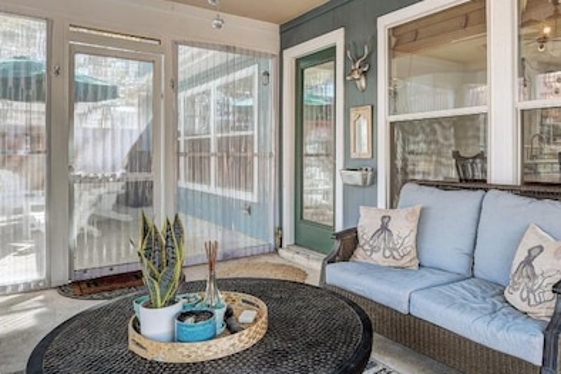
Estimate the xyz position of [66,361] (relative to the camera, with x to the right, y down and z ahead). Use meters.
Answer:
(-0.69, 0.56, 1.42)

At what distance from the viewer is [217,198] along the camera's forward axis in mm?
4734

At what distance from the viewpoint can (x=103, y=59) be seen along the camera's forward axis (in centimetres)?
406

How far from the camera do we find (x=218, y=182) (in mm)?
4725

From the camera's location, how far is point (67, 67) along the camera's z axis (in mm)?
3877

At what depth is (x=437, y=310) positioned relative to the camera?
211 centimetres

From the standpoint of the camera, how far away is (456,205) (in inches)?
104

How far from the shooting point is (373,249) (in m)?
2.79

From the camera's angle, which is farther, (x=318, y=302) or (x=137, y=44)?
(x=137, y=44)

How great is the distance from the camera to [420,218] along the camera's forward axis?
2781mm

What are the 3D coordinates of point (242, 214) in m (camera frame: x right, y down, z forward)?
(-0.43, 0.30, 4.92)

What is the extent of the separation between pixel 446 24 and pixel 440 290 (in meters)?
2.16

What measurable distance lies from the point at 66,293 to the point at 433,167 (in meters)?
3.40

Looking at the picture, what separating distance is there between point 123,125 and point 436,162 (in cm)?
307

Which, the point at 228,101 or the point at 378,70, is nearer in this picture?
the point at 378,70

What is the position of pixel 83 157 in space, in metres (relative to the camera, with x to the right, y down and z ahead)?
(-1.89, -0.31, 4.04)

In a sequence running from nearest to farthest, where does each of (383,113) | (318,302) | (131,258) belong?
(318,302) → (383,113) → (131,258)

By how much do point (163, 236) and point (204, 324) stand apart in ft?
1.31

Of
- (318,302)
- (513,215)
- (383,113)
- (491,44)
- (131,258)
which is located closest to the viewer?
(318,302)

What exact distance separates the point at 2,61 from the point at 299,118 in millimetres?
2994

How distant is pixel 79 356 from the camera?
146 centimetres

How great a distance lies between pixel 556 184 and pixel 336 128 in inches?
86.3

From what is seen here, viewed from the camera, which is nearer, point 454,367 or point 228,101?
point 454,367
